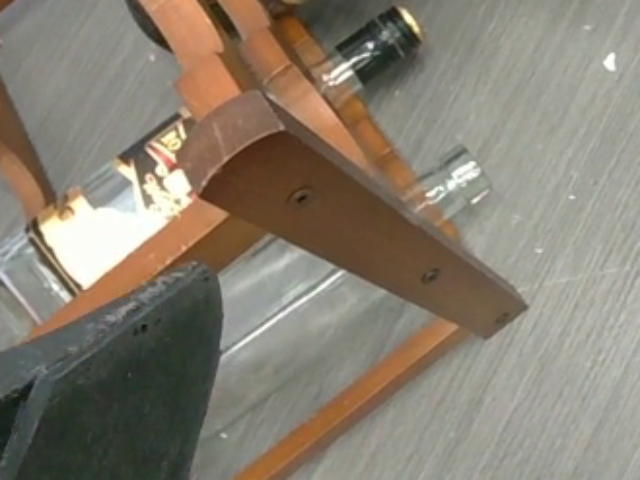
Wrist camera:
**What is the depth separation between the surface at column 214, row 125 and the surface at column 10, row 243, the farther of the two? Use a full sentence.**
The surface at column 10, row 243 sits deeper in the scene than the surface at column 214, row 125, by 0.272 m.

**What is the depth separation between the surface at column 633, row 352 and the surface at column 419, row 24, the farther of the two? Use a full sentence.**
The surface at column 419, row 24 sits deeper in the scene than the surface at column 633, row 352, by 0.069 m.

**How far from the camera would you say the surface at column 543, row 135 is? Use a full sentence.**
Measured from the camera, the surface at column 543, row 135 is 0.464 m away.

